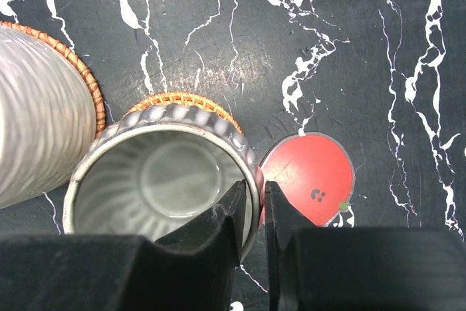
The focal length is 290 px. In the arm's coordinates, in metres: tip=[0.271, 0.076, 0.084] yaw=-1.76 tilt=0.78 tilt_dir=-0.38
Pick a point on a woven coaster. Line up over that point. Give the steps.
Woven coaster: pixel (58, 46)
Where the gripper would land: (253, 188)
Error right in the image ≈ -0.114 m
Error up in the image ≈ 0.082 m
Image right, in the arm's axes = (cos(yaw), sin(yaw)) = (cos(-1.76), sin(-1.76)) = (-0.188, -0.982)
Image up, in the arm's axes = (-sin(yaw), cos(yaw)) = (0.982, -0.188)
Move = error right · image right + error up · image up = -0.114 · (-0.188, -0.982) + 0.082 · (0.982, -0.188) = (0.102, 0.097) m
New position = tip + move = (0.271, 0.076) + (0.102, 0.097) = (0.373, 0.173) m
Length of the move = √(0.102² + 0.097²) = 0.141 m
Already lined up (within 0.02 m)? 0.141 ≥ 0.02, so no
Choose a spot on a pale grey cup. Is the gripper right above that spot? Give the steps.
Pale grey cup: pixel (165, 160)
Where the gripper would land: (253, 188)
Error right in the image ≈ -0.052 m
Error up in the image ≈ 0.008 m
Image right, in the arm's axes = (cos(yaw), sin(yaw)) = (cos(-1.76), sin(-1.76)) = (-0.188, -0.982)
Image up, in the arm's axes = (-sin(yaw), cos(yaw)) = (0.982, -0.188)
Move = error right · image right + error up · image up = -0.052 · (-0.188, -0.982) + 0.008 · (0.982, -0.188) = (0.018, 0.050) m
New position = tip + move = (0.271, 0.076) + (0.018, 0.050) = (0.289, 0.126) m
Length of the move = √(0.018² + 0.050²) = 0.053 m
Lined up (within 0.02 m)? 0.053 ≥ 0.02, so no
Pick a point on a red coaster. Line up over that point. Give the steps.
Red coaster: pixel (306, 162)
Where the gripper would land: (253, 188)
Error right in the image ≈ 0.054 m
Error up in the image ≈ 0.001 m
Image right, in the arm's axes = (cos(yaw), sin(yaw)) = (cos(-1.76), sin(-1.76)) = (-0.188, -0.982)
Image up, in the arm's axes = (-sin(yaw), cos(yaw)) = (0.982, -0.188)
Move = error right · image right + error up · image up = 0.054 · (-0.188, -0.982) + 0.001 · (0.982, -0.188) = (-0.009, -0.053) m
New position = tip + move = (0.271, 0.076) + (-0.009, -0.053) = (0.262, 0.023) m
Length of the move = √((-0.009)² + (-0.053)²) = 0.054 m
Already lined up (within 0.02 m)? 0.054 ≥ 0.02, so no
